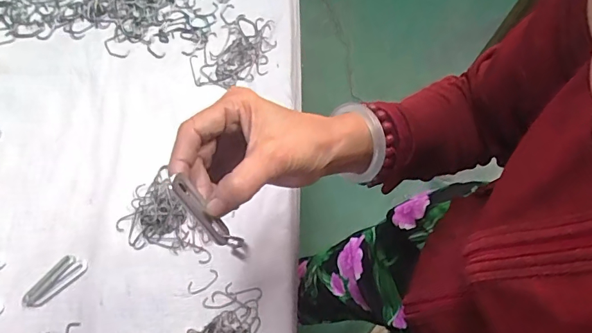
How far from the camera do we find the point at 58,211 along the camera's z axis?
0.476m

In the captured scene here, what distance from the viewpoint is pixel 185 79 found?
54.2 centimetres

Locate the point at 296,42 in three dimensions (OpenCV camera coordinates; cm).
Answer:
(0.0, -16.3, 58.9)

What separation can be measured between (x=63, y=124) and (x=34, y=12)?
172 millimetres

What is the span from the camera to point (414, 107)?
1.262 ft

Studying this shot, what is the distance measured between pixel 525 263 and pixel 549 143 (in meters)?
0.073

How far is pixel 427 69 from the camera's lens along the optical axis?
6.136 ft

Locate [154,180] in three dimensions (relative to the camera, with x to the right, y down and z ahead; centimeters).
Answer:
(-15.4, 1.6, 48.7)

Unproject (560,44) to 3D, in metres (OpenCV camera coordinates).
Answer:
(0.168, -0.077, 0.284)

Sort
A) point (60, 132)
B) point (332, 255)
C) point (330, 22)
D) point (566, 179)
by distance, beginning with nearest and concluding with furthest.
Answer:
point (566, 179)
point (60, 132)
point (332, 255)
point (330, 22)

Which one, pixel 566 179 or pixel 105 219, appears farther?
pixel 105 219

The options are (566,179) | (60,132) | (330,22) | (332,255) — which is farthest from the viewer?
(330,22)

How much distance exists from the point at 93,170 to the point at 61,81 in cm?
12.5

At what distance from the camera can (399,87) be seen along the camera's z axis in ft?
5.954

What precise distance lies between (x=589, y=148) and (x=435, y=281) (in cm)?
22.9

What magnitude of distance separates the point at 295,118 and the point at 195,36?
329 mm

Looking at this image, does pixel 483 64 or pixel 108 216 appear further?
pixel 108 216

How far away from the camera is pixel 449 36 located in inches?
75.19

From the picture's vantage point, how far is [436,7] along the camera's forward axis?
1.853 m

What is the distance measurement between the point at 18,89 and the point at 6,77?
0.022 metres

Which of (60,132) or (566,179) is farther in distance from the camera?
(60,132)

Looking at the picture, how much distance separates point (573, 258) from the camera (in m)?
0.246

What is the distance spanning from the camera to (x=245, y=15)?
0.584m
